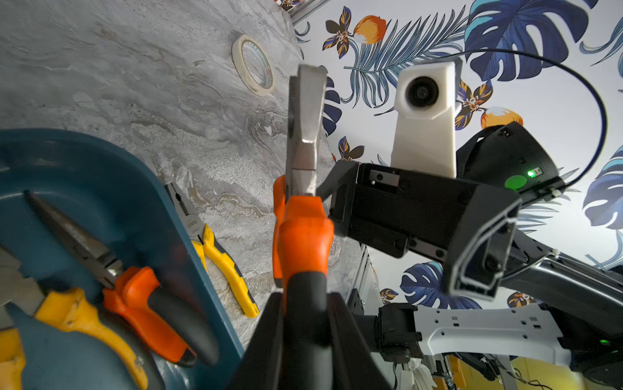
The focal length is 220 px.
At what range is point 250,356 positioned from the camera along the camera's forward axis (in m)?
0.054

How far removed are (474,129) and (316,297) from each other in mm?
687

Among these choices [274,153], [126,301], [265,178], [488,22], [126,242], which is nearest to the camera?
[126,301]

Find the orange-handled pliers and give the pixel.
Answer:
[304, 188]

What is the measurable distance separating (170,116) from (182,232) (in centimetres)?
14.4

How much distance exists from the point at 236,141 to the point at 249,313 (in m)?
0.212

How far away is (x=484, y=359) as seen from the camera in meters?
0.369

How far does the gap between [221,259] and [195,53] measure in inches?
9.83

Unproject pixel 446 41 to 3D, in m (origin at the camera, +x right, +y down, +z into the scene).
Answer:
(0.357, -0.336, 0.552)

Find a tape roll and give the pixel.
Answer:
(252, 64)

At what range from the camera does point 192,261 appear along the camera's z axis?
15.6 centimetres

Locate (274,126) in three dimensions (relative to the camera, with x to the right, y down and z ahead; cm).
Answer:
(-6.2, -10.2, 41.8)

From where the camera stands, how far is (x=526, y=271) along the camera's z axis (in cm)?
24.2

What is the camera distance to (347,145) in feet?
2.317

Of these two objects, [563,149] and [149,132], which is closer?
[149,132]

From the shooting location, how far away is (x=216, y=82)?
0.309 meters

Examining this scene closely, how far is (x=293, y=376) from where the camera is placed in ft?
0.199

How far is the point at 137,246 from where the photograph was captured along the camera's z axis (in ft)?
0.545

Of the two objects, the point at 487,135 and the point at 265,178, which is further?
the point at 265,178
